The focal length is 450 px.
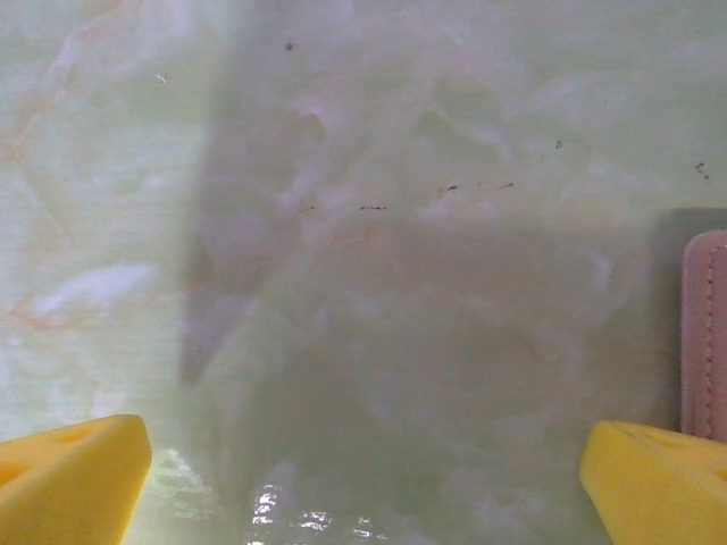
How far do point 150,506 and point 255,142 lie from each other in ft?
0.282

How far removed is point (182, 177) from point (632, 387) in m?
0.107

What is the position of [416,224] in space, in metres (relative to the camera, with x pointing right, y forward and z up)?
(0.011, 0.095, 0.010)

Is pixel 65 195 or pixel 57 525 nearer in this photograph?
pixel 57 525

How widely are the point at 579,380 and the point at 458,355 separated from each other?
0.026m

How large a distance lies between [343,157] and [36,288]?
0.255ft

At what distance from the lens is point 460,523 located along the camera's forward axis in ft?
0.312

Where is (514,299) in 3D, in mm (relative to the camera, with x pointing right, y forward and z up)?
(32, 94, -6)

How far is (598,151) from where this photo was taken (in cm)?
9.2

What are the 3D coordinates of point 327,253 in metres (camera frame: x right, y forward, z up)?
(-0.008, 0.097, 0.004)

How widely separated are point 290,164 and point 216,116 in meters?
0.020

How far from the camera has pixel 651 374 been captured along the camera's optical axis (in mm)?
91

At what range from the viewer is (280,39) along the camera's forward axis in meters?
0.098

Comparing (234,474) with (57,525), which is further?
(234,474)

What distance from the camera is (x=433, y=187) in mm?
95

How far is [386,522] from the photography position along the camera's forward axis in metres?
0.096

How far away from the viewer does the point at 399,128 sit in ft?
0.314

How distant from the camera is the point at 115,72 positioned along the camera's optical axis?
101 millimetres

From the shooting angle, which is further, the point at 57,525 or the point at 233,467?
the point at 233,467

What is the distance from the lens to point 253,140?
0.098 m

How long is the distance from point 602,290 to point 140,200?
0.103 meters
